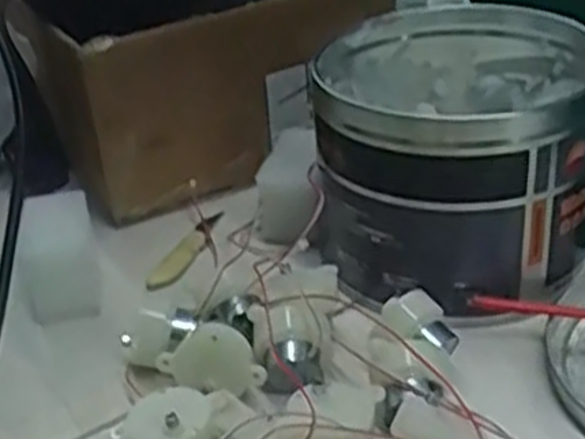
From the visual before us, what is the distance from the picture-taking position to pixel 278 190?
492mm

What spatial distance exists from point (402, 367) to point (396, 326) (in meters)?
0.02

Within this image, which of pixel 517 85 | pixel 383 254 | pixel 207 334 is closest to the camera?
pixel 207 334

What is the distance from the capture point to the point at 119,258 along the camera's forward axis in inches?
19.46

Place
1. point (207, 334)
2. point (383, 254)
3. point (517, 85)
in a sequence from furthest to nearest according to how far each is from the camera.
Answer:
point (517, 85), point (383, 254), point (207, 334)

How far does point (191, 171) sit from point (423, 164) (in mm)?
152

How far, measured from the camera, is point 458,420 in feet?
1.12

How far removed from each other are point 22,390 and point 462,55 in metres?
0.28

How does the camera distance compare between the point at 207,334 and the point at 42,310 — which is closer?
the point at 207,334

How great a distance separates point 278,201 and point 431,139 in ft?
0.36

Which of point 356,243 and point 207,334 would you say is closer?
point 207,334

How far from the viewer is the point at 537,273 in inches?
16.56

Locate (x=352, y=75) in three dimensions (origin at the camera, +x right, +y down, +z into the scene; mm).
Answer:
(31, -74, 489)

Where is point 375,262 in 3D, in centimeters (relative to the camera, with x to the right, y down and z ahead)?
(3.7, 1.9, 42.8)

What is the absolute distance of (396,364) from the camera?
1.200 ft

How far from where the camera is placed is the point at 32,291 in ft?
1.46

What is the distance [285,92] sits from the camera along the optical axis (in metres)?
0.53

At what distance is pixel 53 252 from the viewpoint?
0.46 metres

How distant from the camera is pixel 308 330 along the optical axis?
1.271ft

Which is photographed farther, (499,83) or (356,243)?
(499,83)

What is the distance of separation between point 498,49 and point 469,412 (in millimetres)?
225

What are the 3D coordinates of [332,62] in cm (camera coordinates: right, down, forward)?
(1.9, -7.6, 45.9)

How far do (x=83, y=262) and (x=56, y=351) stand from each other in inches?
2.27
